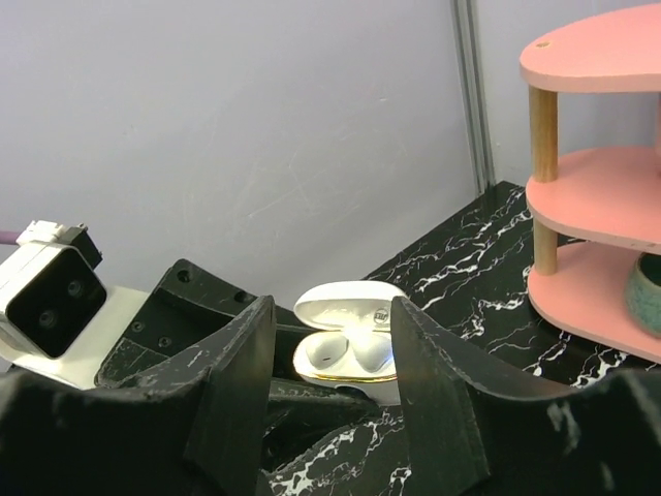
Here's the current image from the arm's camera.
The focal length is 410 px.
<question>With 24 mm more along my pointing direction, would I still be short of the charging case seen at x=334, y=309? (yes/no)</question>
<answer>no</answer>
